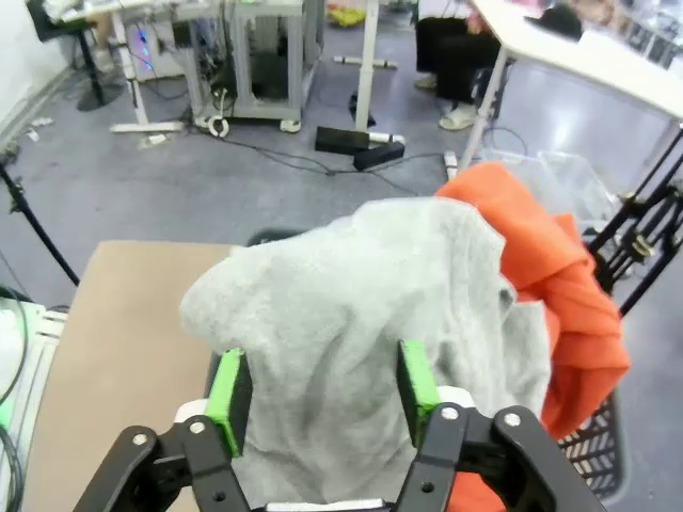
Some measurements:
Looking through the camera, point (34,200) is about 5.4 feet away.
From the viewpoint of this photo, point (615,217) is 3.3 feet away.
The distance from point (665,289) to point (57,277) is 10.0 feet.
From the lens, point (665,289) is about 5.2 feet away.
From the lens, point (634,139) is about 8.2 feet away.
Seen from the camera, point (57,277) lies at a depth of 4.6 feet.
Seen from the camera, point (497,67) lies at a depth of 4.1 feet.
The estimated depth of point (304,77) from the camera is 6.7 feet.
